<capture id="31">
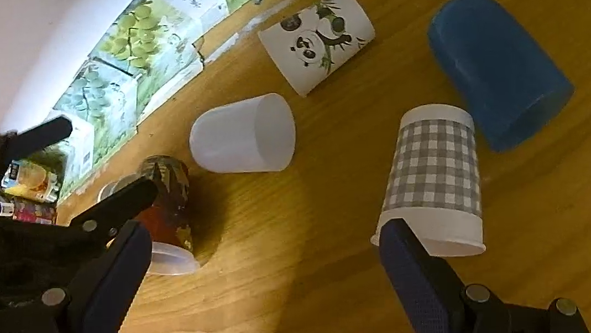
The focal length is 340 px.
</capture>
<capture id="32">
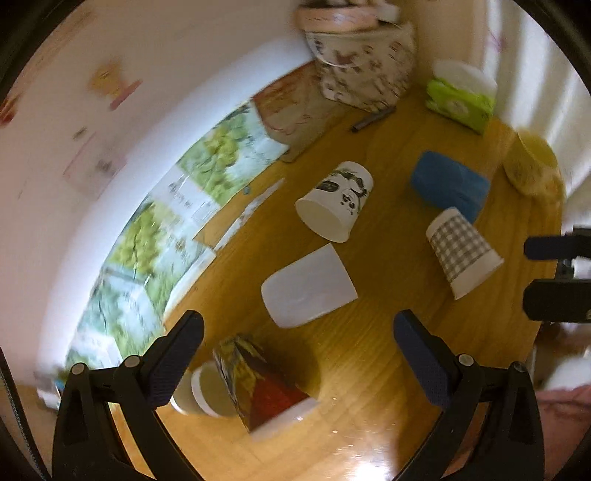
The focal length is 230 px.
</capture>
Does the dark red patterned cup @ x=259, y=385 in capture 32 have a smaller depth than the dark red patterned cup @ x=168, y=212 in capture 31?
Yes
